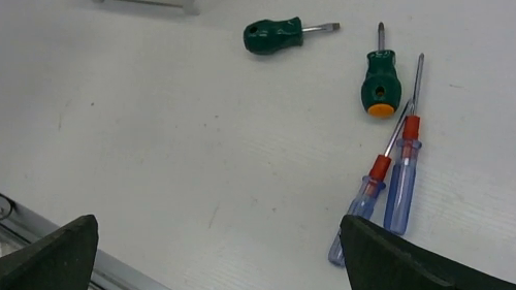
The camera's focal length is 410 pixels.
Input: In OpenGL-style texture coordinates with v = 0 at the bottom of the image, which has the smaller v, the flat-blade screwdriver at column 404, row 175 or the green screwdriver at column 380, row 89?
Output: the flat-blade screwdriver
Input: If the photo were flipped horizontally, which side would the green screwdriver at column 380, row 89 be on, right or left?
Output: left
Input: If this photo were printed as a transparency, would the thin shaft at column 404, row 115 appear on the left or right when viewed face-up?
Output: right
